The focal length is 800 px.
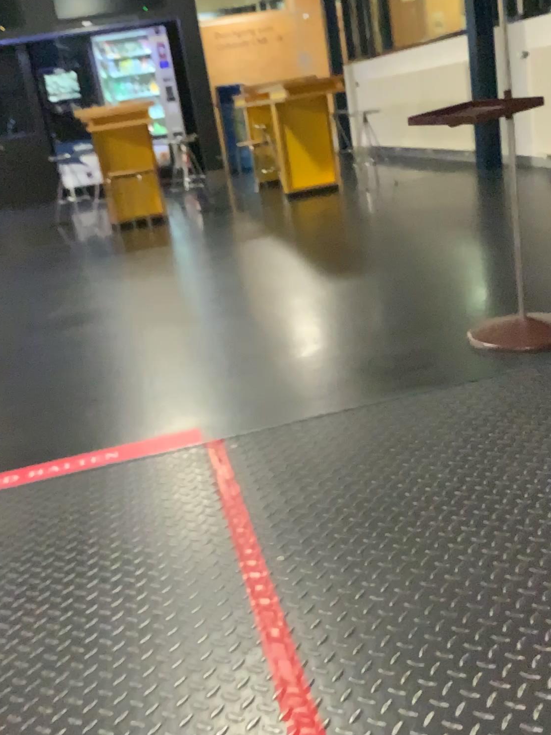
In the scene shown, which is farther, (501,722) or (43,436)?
(43,436)

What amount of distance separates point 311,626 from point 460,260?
8.28 ft

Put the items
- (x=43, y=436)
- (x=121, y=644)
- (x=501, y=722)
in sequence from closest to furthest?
(x=501, y=722), (x=121, y=644), (x=43, y=436)

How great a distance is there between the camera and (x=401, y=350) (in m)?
2.49

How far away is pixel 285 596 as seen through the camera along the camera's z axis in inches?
53.8

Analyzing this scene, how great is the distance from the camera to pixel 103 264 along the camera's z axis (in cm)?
483

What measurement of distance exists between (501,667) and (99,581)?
754 mm

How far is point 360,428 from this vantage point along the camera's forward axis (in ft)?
6.48

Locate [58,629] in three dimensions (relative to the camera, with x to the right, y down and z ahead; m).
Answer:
(-0.37, 0.45, 1.38)

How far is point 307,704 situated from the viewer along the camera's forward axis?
43.8 inches

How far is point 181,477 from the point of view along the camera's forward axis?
6.15 ft

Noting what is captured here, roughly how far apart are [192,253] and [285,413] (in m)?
2.72

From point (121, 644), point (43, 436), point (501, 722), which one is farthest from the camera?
point (43, 436)

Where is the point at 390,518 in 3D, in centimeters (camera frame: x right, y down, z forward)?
(22, 29, 155)

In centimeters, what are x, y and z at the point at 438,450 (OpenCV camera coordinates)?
(37, 19, 180)

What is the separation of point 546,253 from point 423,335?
100 cm

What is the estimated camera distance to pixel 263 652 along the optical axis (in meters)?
1.24

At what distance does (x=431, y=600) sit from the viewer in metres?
1.29

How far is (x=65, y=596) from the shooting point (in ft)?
4.83

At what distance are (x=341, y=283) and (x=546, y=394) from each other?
1584mm

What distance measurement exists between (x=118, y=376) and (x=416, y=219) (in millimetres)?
2567
